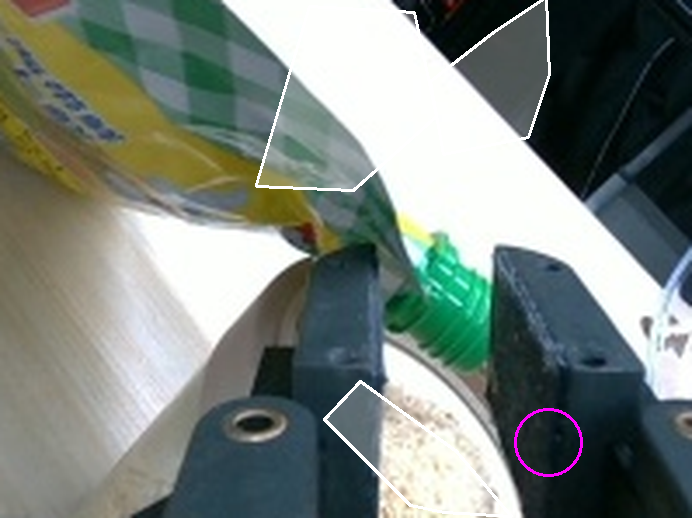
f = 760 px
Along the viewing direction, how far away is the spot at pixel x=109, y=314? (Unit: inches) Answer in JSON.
{"value_in": 9.0}

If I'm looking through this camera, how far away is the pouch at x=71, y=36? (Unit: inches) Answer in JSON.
{"value_in": 5.6}

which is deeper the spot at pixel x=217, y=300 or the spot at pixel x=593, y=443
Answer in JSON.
{"value": "spot at pixel x=217, y=300"}

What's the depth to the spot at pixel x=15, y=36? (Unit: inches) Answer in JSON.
{"value_in": 5.9}

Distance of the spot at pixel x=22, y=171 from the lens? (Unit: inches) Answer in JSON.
{"value_in": 9.7}

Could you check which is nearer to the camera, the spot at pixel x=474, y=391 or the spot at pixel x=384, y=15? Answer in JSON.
{"value": "spot at pixel x=474, y=391"}

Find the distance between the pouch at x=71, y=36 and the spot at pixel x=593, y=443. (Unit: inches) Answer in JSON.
{"value_in": 4.6}

